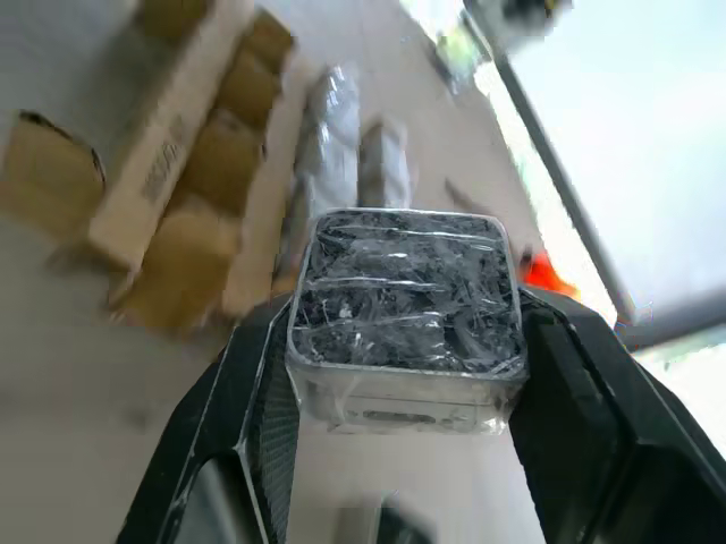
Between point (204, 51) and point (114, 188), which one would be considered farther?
point (204, 51)

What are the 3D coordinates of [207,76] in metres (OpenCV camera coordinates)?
(-0.064, -0.081, 0.187)

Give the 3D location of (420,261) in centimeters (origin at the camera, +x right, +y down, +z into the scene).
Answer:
(1.2, -0.2, 9.1)

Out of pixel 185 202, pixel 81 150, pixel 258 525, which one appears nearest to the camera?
pixel 258 525

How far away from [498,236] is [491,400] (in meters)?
0.04

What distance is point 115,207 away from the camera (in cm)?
12.9

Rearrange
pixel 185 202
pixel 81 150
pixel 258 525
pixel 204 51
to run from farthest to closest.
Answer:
pixel 204 51
pixel 185 202
pixel 81 150
pixel 258 525

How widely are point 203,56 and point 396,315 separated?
16.5cm

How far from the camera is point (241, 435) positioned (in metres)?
0.06

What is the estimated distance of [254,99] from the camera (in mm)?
206

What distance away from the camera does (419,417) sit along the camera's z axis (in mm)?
84

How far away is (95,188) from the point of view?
0.13 m

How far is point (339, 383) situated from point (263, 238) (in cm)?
11.1

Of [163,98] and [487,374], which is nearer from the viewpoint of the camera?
[487,374]

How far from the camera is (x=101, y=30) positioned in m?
0.20

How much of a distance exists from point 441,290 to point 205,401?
0.05 m

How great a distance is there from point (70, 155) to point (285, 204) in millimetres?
94

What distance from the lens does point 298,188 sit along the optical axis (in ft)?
0.67

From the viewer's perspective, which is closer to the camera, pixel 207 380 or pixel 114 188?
pixel 207 380

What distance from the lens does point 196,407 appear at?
2.47 inches

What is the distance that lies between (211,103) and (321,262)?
13.2cm

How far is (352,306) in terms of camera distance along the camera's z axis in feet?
0.27

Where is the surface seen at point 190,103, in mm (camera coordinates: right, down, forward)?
(-66, -65, 174)
